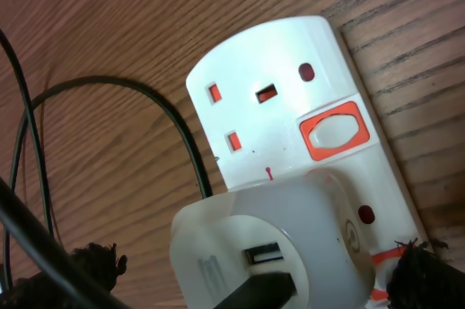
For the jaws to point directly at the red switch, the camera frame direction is up.
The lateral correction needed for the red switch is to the right.
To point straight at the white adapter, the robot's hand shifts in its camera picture up.
